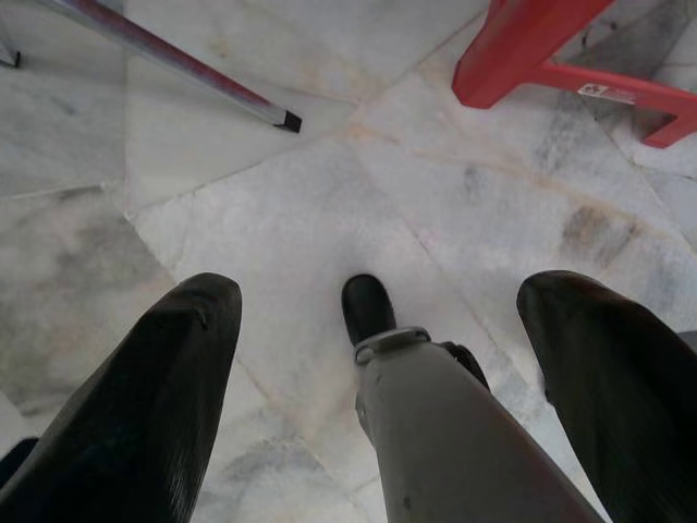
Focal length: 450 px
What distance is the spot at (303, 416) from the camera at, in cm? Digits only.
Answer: 64.8
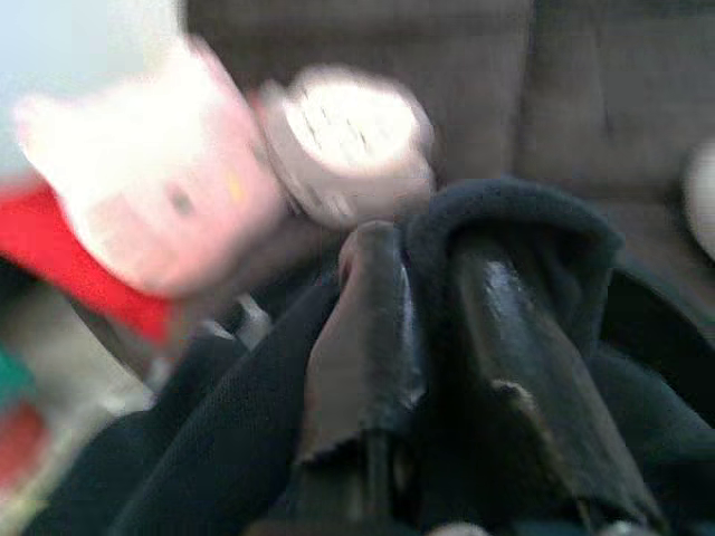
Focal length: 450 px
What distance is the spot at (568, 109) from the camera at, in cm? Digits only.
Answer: 83.7
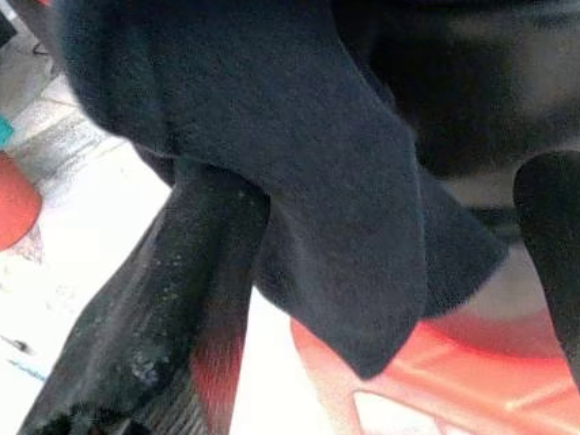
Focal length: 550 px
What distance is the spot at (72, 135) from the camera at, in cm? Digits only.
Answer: 131.1
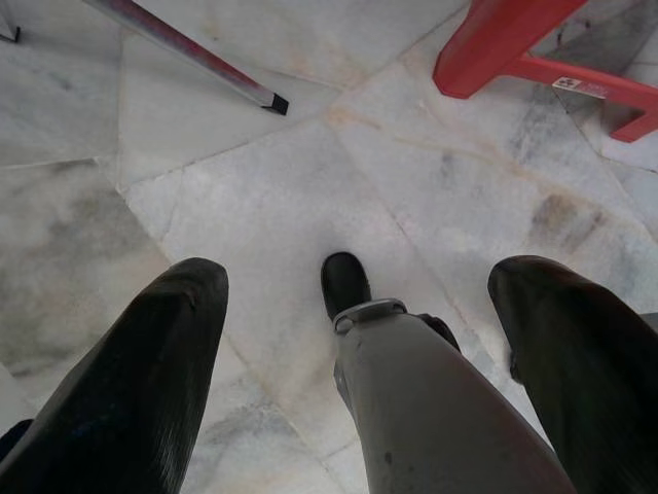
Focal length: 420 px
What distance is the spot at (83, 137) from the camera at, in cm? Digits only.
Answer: 62.6
